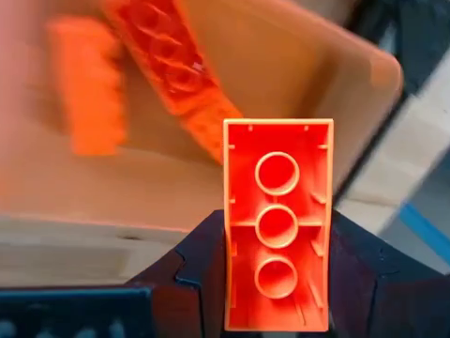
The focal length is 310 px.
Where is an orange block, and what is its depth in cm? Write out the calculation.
Position in the image: (277, 150)
Edge pixels: (225, 225), (329, 225)
Apparent span = 329 − 225 = 104 px
Actual span ≈ 3.0 cm
Depth = focal length × actual span ÷ apparent span = 310 × 3.0 ÷ 104 = 8.9 cm
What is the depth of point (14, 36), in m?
0.16
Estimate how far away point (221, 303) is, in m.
0.08
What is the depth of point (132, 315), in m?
0.04
